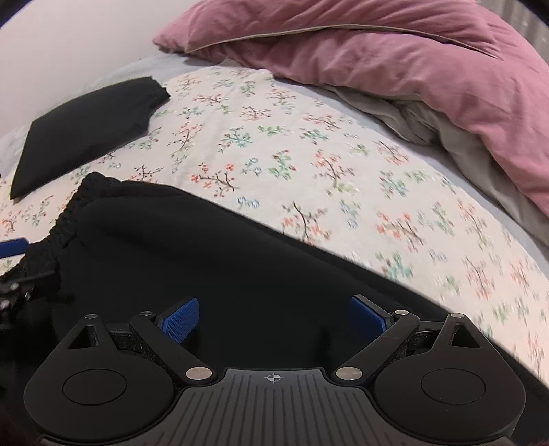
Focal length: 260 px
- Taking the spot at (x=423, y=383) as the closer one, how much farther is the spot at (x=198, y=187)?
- 0.230 m
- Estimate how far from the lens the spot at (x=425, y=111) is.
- 0.332 m
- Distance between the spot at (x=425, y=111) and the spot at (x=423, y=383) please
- 0.427 m
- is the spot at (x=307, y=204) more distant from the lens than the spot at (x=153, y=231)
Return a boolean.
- true
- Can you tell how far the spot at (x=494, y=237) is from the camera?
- 0.273 m
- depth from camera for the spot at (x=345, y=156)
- 0.323 m
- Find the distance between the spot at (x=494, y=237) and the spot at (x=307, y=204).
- 0.283 m
